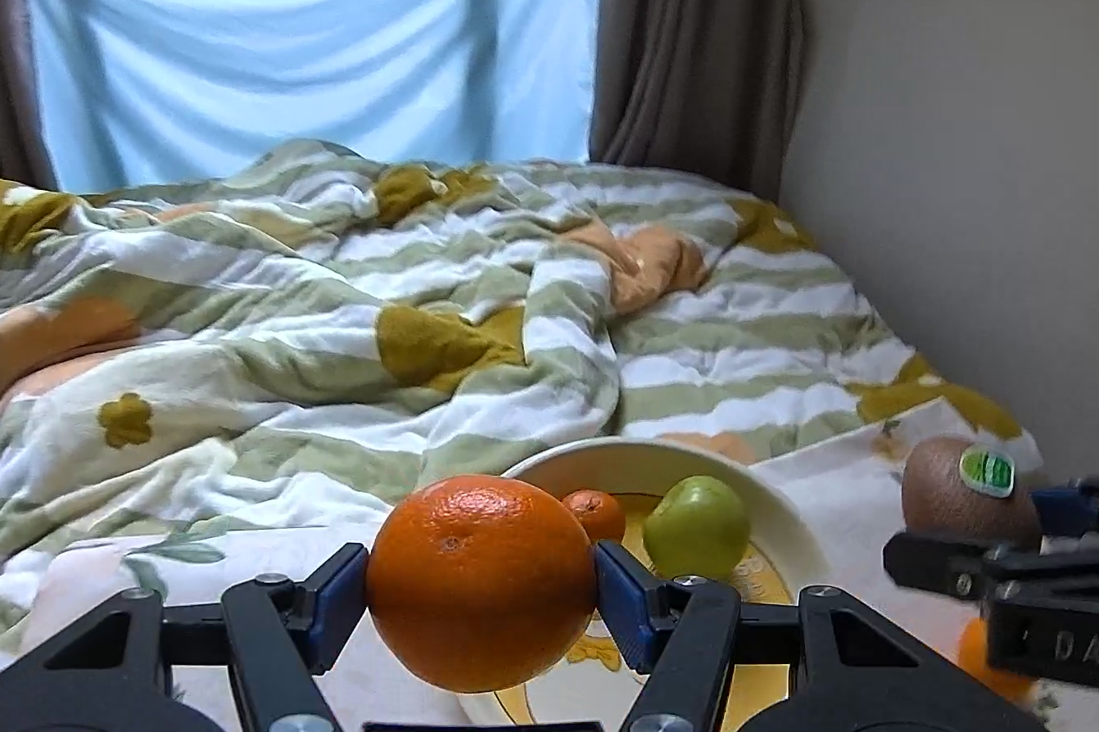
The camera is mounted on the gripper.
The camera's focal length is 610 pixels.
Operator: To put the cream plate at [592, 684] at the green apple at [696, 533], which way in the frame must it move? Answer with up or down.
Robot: up
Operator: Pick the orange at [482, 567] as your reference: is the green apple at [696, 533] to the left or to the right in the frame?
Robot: right
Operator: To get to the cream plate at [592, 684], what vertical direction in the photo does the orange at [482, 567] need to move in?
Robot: down
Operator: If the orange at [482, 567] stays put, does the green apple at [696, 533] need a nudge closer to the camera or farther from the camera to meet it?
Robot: closer
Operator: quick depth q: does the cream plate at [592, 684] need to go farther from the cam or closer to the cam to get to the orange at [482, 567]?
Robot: closer
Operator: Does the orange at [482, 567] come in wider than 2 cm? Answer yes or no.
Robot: yes
